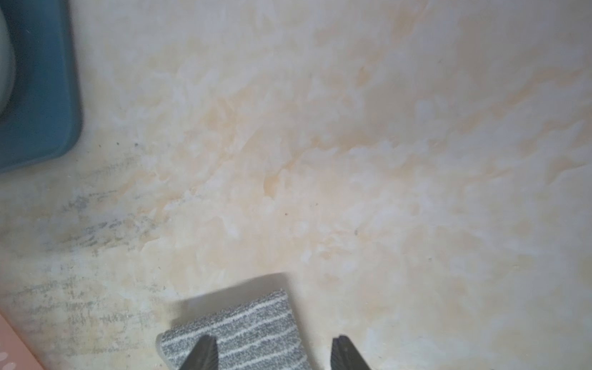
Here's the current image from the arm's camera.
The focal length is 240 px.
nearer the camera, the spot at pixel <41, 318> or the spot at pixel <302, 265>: the spot at pixel <302, 265>
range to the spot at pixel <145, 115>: 23.5 cm
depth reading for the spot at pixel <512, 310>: 17.9 cm
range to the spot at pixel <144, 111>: 23.6 cm
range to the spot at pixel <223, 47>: 22.4 cm
